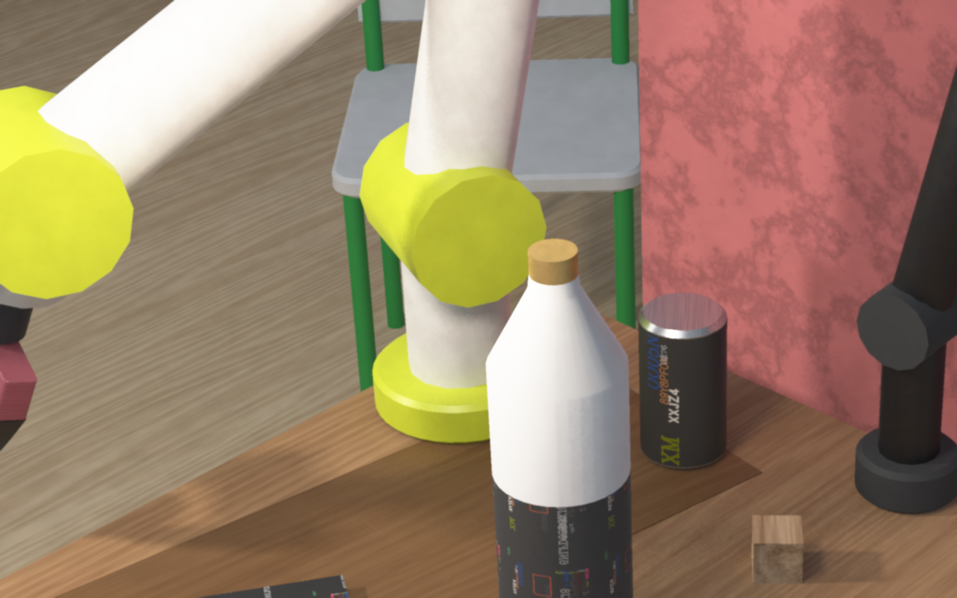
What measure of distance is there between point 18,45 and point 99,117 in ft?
11.181

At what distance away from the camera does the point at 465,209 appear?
1586mm

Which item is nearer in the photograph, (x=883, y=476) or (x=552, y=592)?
(x=552, y=592)

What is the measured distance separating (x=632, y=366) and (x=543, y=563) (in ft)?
1.452

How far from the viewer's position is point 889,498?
1.559 meters

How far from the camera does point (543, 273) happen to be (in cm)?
127.8

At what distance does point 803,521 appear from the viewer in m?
1.563

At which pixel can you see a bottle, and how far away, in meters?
(560, 440), 1.300 meters

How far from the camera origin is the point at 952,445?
157.7 cm

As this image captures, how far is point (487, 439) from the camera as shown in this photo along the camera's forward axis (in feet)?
5.484

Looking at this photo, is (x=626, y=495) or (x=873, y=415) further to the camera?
(x=873, y=415)

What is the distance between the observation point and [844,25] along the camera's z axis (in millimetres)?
1695

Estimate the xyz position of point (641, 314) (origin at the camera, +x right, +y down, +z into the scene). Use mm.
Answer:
(121, 11, 1596)

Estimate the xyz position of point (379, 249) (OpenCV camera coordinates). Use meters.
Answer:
(-0.175, -0.088, 3.793)

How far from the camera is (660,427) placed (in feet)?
5.285

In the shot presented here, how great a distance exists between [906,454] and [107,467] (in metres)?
1.882

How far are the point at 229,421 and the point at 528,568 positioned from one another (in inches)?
78.88

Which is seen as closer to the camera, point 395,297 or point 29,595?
point 29,595
